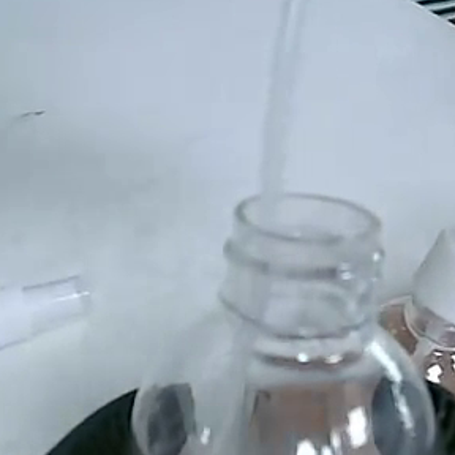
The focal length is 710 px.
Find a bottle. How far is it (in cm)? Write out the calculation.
Location: (283, 428)
Endpoints: (133, 427), (433, 423)
Size in the image = sqrt((433 - 133)**2 + (427 - 423)**2) = 300 px
True size ~ 4.6 cm
Distance = focal length * true size / size in the image = 710 * 4.6 / 300 = 10.9 cm
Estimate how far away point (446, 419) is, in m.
0.113
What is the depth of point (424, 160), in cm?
43.0
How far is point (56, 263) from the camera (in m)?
0.319
